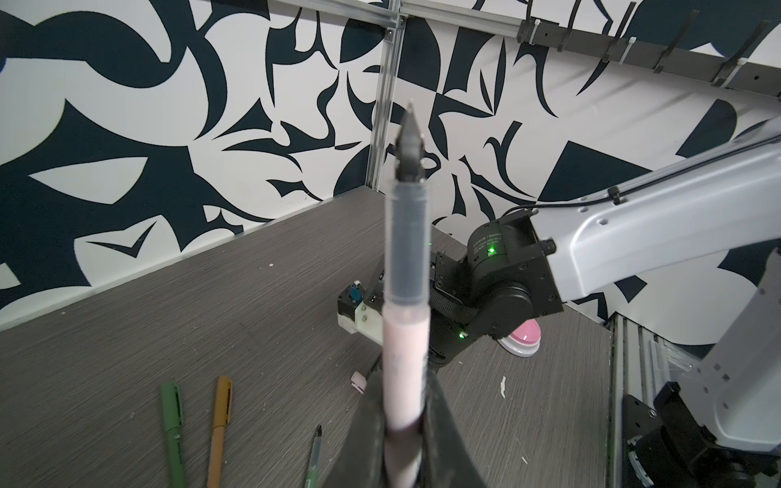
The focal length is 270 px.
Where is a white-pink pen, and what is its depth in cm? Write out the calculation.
Pixel: (408, 368)
Edges: (384, 295), (428, 295)
Span in pixels = 428 - 384 = 44 px
Actual span ≈ 1.0 cm
Depth = focal length × actual span / span in pixels = 270 × 1.0 / 44 = 6.1 cm
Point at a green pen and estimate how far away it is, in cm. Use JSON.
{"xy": [169, 390], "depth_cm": 33.1}
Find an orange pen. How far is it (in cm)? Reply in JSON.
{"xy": [223, 400], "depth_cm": 33.3}
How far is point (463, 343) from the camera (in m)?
0.259
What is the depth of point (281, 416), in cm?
34.3
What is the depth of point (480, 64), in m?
0.610
